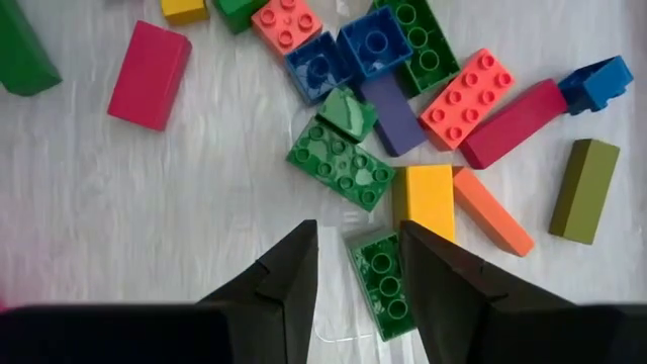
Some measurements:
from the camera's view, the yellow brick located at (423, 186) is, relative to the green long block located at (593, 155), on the left.
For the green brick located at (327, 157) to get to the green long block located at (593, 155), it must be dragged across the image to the right.
